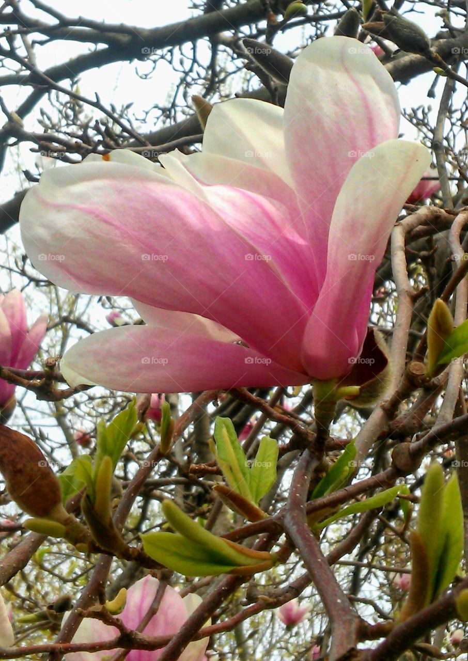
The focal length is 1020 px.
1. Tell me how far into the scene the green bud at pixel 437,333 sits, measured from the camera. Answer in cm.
34.1
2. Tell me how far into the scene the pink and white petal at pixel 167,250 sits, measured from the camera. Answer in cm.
33.9
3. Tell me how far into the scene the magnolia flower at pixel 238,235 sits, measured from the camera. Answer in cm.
34.1
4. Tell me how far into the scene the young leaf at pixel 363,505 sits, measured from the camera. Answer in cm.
34.0
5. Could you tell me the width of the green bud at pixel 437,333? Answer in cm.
0.8
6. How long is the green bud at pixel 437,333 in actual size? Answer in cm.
2.5
